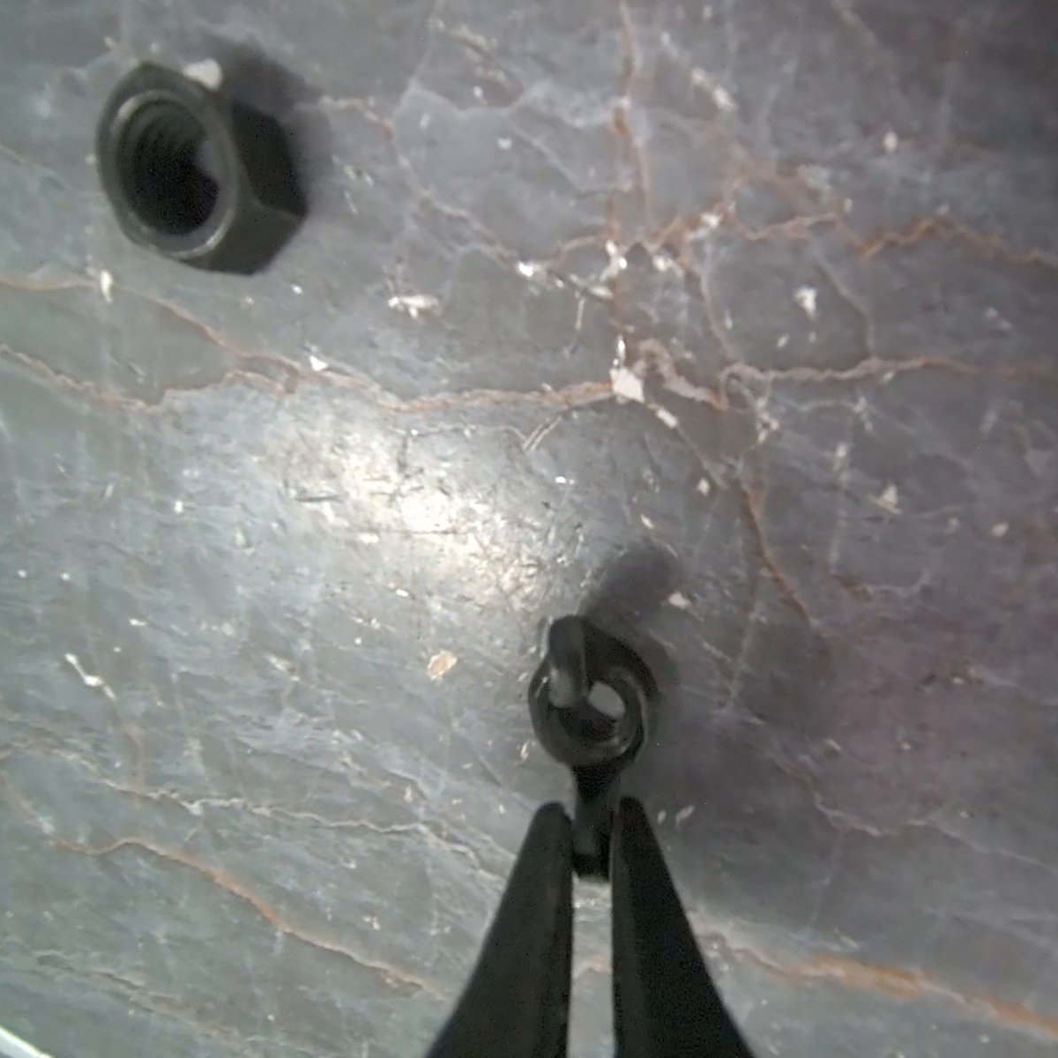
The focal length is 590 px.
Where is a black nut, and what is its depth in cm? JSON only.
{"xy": [192, 156], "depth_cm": 8.2}
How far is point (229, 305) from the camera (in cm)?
9.1
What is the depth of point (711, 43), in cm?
7.2
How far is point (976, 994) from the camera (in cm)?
10.3
